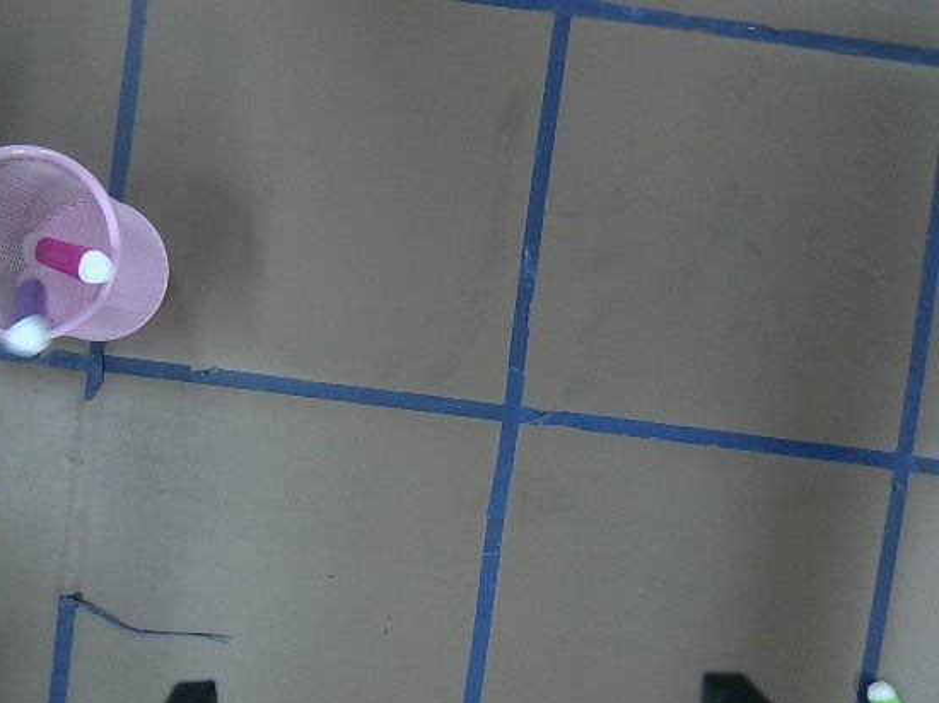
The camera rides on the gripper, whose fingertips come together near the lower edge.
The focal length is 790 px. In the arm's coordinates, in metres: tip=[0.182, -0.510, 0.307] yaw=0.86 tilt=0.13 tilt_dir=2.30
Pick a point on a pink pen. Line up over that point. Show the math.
Pink pen: pixel (82, 263)
Going straight down, the gripper lands at: (410, 515)
Offset right in the image ≈ -0.144 m
Offset up in the image ≈ 0.128 m
Image right, in the arm's axes = (cos(yaw), sin(yaw)) = (cos(0.86), sin(0.86)) = (0.652, 0.758)
Image up, in the arm's axes = (-sin(yaw), cos(yaw)) = (-0.758, 0.652)
Move = offset right * image right + offset up * image up = -0.144 * (0.652, 0.758) + 0.128 * (-0.758, 0.652) = (-0.191, -0.026) m
New position = tip + move = (0.182, -0.510) + (-0.191, -0.026) = (-0.009, -0.536) m
Distance to move = sqrt((-0.191)^2 + (-0.026)^2) = 0.193 m
Lined up before moving (within 0.02 m)? 0.193 >= 0.02, so no
